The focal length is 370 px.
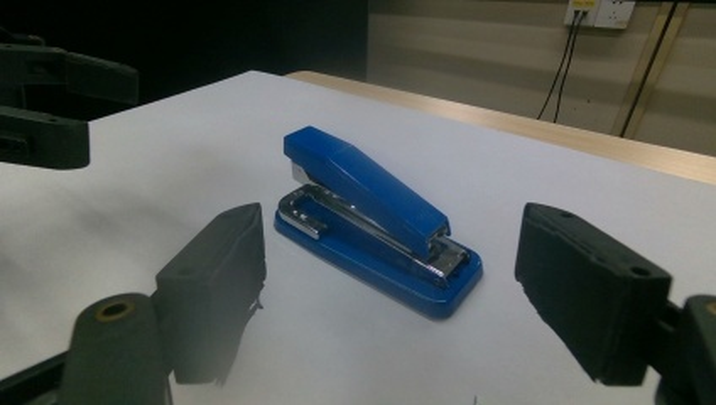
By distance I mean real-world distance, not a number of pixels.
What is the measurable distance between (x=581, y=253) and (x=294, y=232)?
183 mm

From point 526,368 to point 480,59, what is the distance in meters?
1.357

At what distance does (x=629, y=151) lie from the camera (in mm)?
352

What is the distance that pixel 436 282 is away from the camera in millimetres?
185

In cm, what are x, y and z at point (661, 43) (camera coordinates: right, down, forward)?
(88.0, -46.1, 105.7)

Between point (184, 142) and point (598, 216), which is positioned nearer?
point (598, 216)

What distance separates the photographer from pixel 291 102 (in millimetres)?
445

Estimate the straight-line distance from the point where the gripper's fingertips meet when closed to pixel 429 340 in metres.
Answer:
0.089

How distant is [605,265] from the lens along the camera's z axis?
2.47 inches

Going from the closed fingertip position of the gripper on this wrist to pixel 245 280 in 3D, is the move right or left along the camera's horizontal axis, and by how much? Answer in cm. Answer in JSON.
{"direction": "left", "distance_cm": 3.5}

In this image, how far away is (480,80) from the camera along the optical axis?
1.359 meters

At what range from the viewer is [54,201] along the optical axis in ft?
0.954

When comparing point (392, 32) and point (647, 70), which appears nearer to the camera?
point (647, 70)

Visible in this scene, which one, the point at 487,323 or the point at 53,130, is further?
the point at 487,323

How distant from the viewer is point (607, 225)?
0.769ft

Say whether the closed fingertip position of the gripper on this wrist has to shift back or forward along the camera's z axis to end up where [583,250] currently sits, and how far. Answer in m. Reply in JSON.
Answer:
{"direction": "back", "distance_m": 0.045}

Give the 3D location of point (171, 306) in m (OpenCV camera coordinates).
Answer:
(-0.034, 0.019, 0.066)

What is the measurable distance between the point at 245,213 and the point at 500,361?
0.441 ft

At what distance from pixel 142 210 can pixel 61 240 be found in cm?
5.2

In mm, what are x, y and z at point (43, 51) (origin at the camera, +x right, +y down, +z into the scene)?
(-179, -86, 208)

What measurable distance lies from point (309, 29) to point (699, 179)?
969 millimetres

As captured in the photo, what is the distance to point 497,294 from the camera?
0.194m

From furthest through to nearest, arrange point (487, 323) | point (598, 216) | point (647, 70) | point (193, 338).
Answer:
1. point (647, 70)
2. point (598, 216)
3. point (487, 323)
4. point (193, 338)

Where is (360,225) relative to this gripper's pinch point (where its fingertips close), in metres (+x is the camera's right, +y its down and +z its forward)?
(-0.007, 0.007, 0.099)

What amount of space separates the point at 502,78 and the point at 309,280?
1.327 m

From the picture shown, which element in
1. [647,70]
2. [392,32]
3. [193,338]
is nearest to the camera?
[193,338]

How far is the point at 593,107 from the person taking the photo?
1226 millimetres
